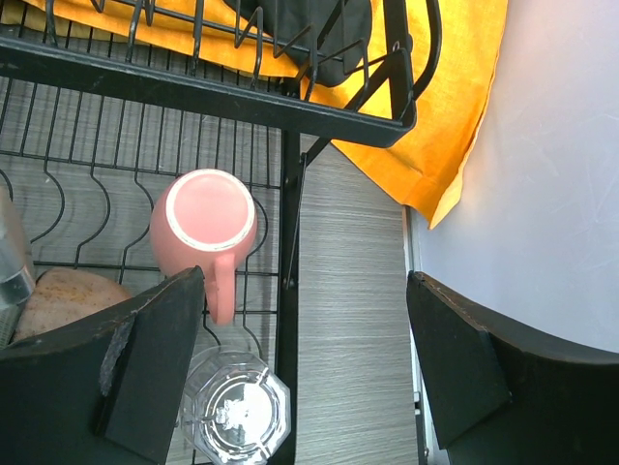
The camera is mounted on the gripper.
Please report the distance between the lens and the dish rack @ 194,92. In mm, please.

Approximately 133 millimetres.

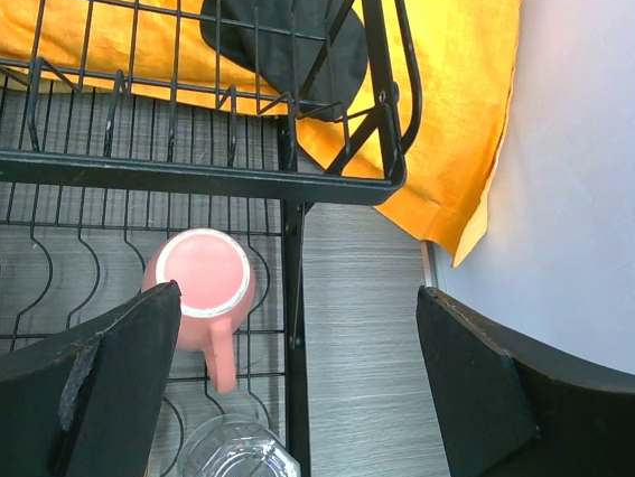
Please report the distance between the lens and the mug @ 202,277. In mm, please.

Approximately 268 millimetres.

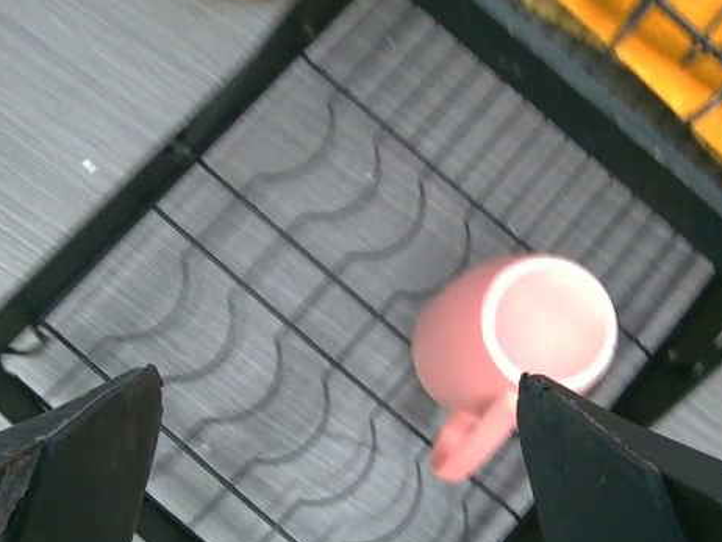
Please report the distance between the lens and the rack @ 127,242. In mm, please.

Approximately 357 millimetres.

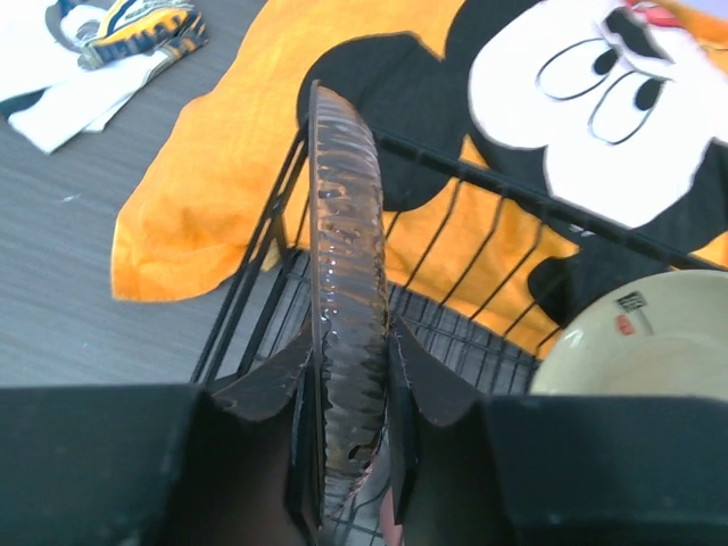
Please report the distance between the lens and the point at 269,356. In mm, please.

Approximately 424 millimetres.

